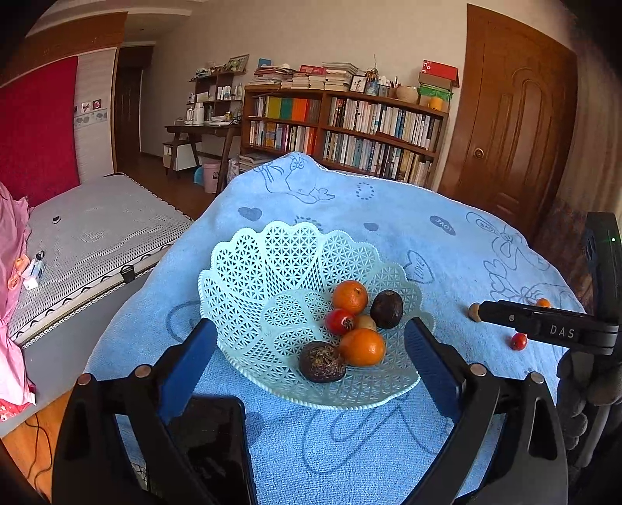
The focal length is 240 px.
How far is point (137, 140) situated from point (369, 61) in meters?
5.23

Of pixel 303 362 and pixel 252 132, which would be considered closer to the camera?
pixel 303 362

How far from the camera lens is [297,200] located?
16.78 inches

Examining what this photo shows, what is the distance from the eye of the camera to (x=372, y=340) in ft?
0.61

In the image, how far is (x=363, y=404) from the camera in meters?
0.12

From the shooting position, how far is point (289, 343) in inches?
8.23

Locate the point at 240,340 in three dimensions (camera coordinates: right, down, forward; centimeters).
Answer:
(-5.5, 7.0, 18.1)

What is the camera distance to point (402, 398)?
0.570 ft

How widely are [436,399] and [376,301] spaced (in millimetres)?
164

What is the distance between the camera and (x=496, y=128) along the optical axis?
3.296 ft

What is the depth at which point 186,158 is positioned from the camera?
8.688ft

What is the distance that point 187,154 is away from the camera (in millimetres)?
2630

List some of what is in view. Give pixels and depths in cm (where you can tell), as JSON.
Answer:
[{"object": "pale green lattice basket", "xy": [249, 280], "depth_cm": 24.1}, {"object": "small red tomato", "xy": [339, 322], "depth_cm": 21.5}, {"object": "blue towel", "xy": [350, 446], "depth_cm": 13.7}, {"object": "small tan fruit", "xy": [365, 322], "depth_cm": 22.2}, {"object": "bed", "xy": [86, 233]}, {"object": "bookshelf", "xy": [342, 127], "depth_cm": 147.4}]

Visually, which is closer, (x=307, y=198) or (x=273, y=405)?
(x=273, y=405)

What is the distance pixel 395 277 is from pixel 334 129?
151.9 cm

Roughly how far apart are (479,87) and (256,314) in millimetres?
1756

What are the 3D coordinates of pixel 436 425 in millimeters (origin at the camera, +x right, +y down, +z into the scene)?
(113, 151, 148)

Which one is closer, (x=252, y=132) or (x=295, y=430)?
(x=295, y=430)
